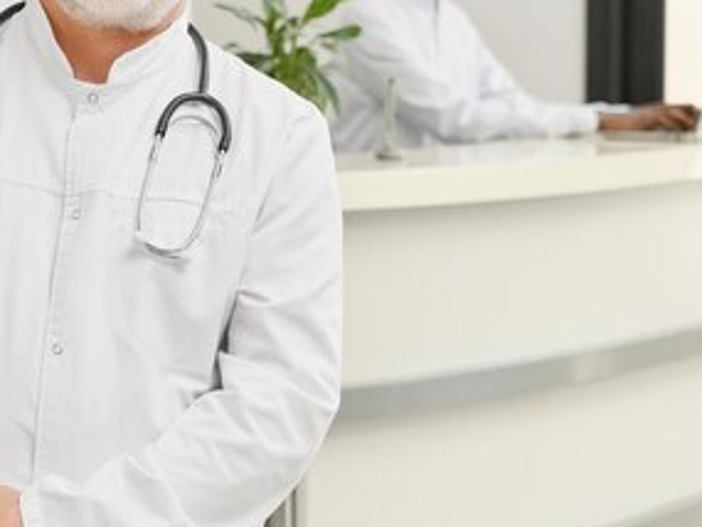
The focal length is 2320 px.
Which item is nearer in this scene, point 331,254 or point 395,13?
point 331,254

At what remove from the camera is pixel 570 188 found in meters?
4.15

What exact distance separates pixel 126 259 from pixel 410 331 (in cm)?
159

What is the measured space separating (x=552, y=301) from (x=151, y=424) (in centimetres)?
196

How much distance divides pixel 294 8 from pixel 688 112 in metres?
2.84

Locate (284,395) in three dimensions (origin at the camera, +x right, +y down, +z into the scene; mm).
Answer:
(-67, 132, 2338)

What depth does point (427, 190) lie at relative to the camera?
3.81 m

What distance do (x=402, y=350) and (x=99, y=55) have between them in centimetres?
156

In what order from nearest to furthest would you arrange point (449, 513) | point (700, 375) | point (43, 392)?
1. point (43, 392)
2. point (449, 513)
3. point (700, 375)

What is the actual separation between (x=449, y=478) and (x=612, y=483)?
54cm

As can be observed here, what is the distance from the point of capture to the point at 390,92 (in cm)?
402

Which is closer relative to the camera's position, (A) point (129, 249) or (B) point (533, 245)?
(A) point (129, 249)

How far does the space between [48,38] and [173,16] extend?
0.14 meters

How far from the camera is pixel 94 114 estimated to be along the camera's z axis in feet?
7.85

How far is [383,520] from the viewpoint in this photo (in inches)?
153

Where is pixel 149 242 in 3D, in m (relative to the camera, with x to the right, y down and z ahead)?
(-0.20, -0.02, 2.32)

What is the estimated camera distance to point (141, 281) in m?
2.34

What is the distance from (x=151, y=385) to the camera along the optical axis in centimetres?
233

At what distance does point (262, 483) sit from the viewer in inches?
92.0

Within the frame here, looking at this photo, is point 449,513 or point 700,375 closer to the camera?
point 449,513

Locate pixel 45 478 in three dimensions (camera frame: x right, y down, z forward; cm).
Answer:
(-30, 21, 226)

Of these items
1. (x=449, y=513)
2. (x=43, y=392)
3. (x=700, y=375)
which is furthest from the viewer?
(x=700, y=375)

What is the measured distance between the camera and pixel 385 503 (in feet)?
12.8
